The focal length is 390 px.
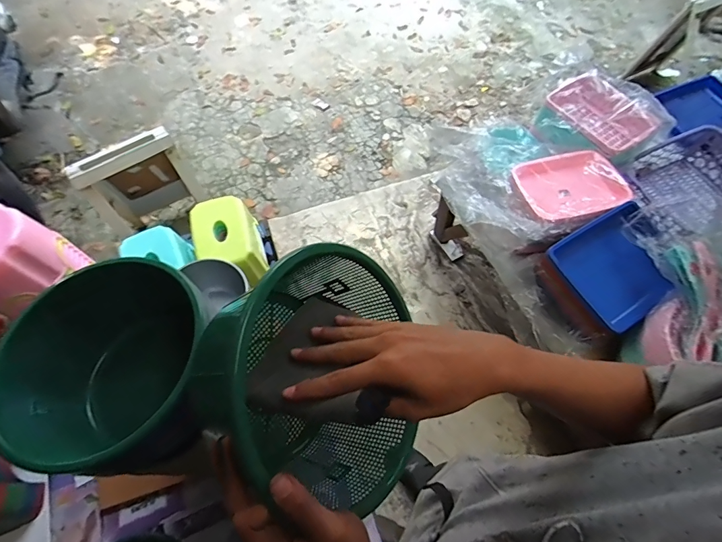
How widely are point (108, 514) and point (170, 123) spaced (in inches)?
70.75

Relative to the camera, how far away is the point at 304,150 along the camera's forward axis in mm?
1985

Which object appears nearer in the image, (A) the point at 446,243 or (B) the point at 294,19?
(A) the point at 446,243

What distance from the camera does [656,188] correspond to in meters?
1.307

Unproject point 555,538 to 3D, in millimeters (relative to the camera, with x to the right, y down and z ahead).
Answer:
(153, 210, 303)

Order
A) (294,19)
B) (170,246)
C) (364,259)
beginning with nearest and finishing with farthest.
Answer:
(364,259) < (170,246) < (294,19)

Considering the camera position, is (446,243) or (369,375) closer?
(369,375)

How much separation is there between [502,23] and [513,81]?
48.4 centimetres

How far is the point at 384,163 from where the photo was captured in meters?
1.929

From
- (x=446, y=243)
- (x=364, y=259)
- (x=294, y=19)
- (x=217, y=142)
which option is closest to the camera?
(x=364, y=259)

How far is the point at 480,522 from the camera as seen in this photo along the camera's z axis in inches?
16.38

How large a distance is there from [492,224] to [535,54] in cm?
170.8

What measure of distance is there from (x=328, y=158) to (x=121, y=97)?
117.4 cm

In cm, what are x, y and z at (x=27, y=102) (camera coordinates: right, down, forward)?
(-175.4, -88.5, 204.0)

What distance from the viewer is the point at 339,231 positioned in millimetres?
1759

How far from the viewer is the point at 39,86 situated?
6.792ft

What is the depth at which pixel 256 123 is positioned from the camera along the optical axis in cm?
207.1

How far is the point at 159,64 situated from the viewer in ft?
7.324

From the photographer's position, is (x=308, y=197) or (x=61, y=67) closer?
(x=308, y=197)

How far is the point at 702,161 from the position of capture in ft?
4.352

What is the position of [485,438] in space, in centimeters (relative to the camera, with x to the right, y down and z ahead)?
(42.8, 57.6, 133.4)

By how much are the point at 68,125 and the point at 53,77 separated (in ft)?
1.117

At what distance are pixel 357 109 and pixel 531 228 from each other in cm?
139.0
